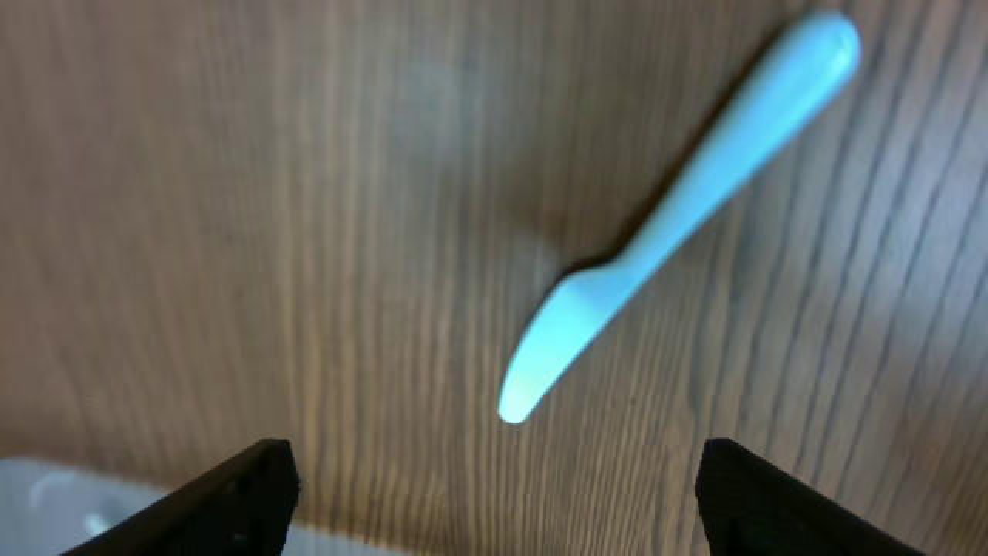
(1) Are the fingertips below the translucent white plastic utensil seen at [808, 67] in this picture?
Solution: yes
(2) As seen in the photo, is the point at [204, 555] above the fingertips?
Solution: no
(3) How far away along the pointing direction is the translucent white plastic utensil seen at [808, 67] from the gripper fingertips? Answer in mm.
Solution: 91
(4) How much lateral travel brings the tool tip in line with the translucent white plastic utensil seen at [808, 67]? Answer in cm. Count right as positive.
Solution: +9.5
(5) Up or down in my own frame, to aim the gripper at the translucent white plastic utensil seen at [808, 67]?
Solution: up
